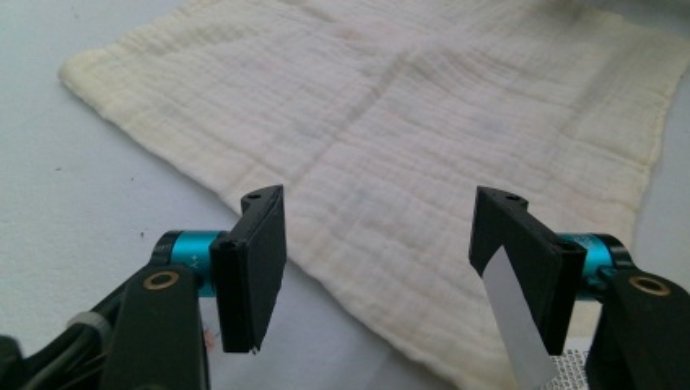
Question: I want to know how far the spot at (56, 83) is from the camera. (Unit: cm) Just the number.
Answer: 19.7

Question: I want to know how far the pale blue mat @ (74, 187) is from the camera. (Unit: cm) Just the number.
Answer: 15.9

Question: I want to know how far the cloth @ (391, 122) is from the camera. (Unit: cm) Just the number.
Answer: 19.0

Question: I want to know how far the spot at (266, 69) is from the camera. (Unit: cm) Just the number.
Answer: 21.2

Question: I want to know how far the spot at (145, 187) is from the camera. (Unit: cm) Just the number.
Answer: 16.0

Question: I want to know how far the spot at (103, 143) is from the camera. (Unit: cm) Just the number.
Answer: 17.4

